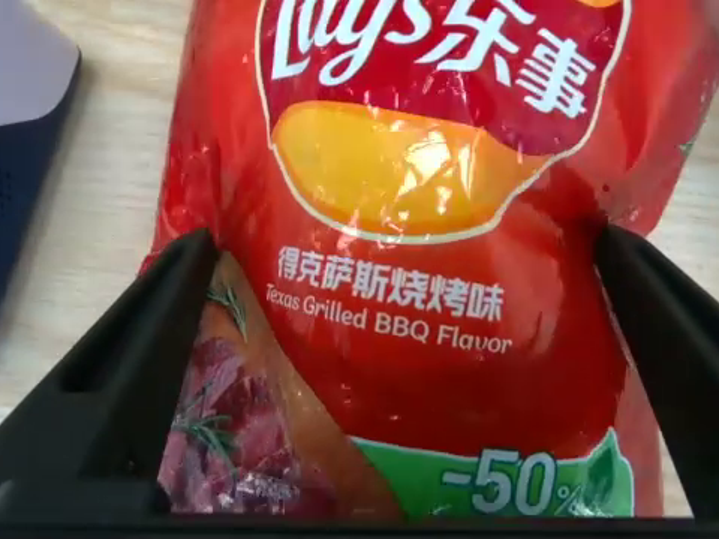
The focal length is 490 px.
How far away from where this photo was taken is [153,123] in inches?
6.50

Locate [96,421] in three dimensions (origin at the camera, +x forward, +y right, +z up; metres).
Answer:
(0.071, -0.038, -0.022)

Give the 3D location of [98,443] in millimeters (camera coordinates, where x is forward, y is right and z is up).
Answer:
(68, -36, -24)

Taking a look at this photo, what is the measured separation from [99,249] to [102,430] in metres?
0.107

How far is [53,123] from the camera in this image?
156 millimetres

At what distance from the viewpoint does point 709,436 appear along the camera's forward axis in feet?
0.262

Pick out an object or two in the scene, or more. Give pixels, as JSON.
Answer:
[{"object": "bag", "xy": [420, 180]}]

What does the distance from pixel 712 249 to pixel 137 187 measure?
18.4cm

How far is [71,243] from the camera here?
0.161 metres

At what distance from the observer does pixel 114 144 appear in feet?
0.538

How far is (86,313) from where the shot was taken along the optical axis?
0.522ft

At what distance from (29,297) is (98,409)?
0.366ft

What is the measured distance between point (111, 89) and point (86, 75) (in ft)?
0.033

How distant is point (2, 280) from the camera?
153 mm

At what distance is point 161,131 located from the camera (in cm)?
16.5
